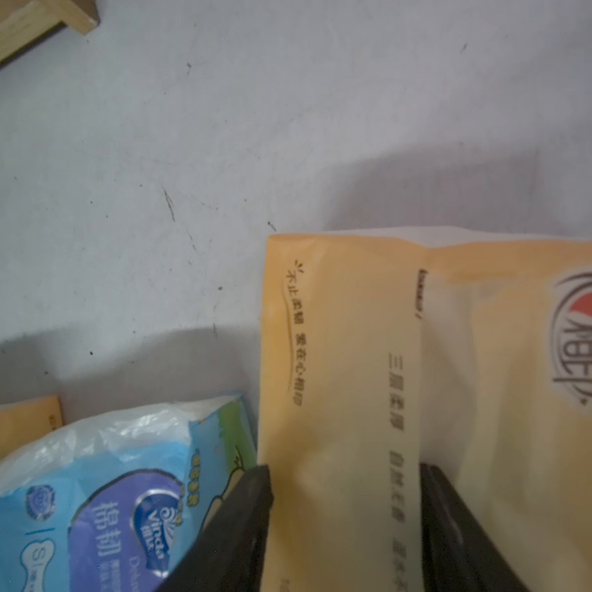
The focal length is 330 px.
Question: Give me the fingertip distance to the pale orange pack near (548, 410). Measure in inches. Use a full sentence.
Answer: The pale orange pack near (548, 410) lies roughly 2.2 in from the fingertips.

